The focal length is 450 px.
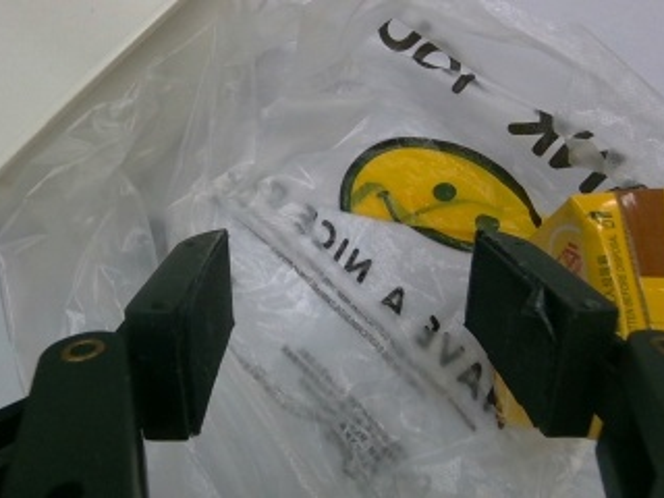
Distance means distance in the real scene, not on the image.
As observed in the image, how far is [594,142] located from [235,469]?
0.690 feet

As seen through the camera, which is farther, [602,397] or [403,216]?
[403,216]

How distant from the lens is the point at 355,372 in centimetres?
21.1

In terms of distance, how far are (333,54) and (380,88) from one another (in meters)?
0.032

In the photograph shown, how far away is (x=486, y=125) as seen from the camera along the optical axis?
0.235 m

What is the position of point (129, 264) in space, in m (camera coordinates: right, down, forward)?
(-0.090, 0.007, 0.199)

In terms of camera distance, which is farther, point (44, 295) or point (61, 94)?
point (61, 94)

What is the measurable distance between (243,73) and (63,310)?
0.140m

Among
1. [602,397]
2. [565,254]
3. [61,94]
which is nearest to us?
[602,397]

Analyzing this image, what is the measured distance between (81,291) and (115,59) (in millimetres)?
97

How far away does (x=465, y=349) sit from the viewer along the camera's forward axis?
211mm

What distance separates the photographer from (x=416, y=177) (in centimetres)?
24.0

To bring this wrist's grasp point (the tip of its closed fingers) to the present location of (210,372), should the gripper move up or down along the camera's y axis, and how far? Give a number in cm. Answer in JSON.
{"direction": "down", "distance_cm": 1.7}

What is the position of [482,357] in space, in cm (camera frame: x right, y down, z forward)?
(6.9, 5.0, 20.9)

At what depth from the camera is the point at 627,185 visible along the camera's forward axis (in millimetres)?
190

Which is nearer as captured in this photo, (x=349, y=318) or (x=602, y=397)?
(x=602, y=397)

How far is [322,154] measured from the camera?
24.5 centimetres

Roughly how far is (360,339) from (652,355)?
0.510 feet

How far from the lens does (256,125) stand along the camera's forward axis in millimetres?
239

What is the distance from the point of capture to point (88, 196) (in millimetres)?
190

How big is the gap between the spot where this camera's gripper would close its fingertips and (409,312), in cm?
11.3

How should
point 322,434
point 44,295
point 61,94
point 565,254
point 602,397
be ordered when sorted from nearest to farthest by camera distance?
1. point 602,397
2. point 565,254
3. point 44,295
4. point 322,434
5. point 61,94

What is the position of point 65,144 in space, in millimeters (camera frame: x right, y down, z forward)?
(-109, -43, 181)

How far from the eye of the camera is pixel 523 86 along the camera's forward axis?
22.0 centimetres

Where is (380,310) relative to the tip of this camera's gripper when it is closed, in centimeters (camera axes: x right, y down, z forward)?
(1.7, 2.3, 10.7)

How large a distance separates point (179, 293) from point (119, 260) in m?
0.140

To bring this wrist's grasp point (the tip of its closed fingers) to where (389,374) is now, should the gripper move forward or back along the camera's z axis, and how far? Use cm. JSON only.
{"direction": "forward", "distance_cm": 9.7}
